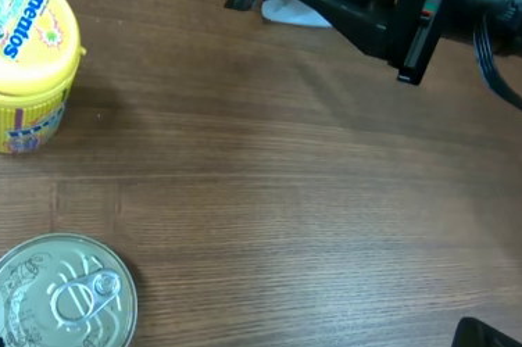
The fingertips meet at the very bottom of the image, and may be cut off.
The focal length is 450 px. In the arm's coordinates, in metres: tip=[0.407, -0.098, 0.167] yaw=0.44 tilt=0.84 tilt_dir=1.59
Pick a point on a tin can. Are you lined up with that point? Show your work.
Tin can: at (54, 314)
Where the gripper would land if lowered vertically: (100, 326)
Gap right in the picture ≈ -0.023 m
Gap up in the picture ≈ 0.005 m
Picture right, in the arm's axes = (cos(yaw), sin(yaw)) = (cos(0.44), sin(0.44)) = (0.905, 0.426)
Picture up, in the arm's axes = (-sin(yaw), cos(yaw)) = (-0.426, 0.905)
Move = gap right × picture right + gap up × picture up = -0.023 × (0.905, 0.426) + 0.005 × (-0.426, 0.905) = (-0.023, -0.005) m
New position = tip + move = (0.407, -0.098) + (-0.023, -0.005) = (0.384, -0.103) m
Length of the move = √((-0.023)² + (-0.005)²) = 0.024 m
Lined up (within 0.02 m)? 0.024 ≥ 0.02, so no
